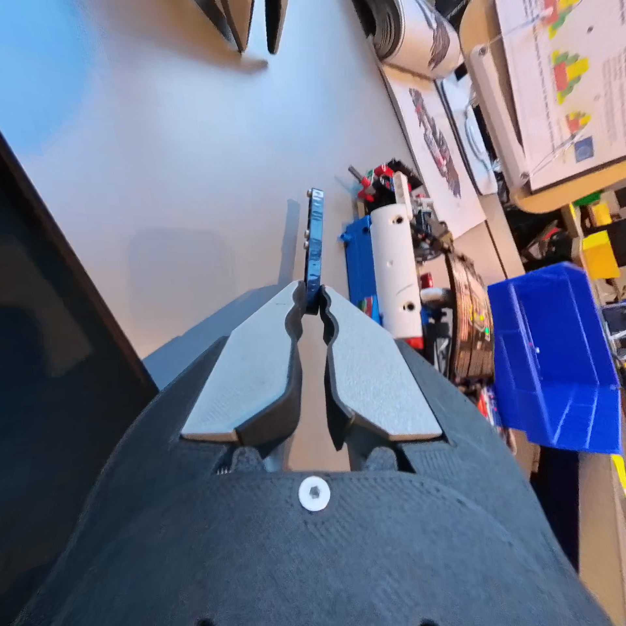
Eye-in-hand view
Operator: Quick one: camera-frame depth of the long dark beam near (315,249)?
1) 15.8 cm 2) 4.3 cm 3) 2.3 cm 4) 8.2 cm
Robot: 1
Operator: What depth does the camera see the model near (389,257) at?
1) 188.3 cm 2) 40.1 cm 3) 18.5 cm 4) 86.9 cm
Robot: 3
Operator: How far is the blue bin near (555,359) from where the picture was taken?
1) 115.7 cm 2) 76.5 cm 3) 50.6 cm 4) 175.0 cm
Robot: 3
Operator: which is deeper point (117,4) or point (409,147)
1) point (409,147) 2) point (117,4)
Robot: 1
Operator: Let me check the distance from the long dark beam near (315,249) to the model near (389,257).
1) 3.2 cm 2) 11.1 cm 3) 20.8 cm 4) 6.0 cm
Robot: 4
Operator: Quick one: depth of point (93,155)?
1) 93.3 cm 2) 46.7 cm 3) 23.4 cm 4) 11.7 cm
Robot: 4
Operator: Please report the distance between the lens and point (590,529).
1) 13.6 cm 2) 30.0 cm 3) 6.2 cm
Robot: 2
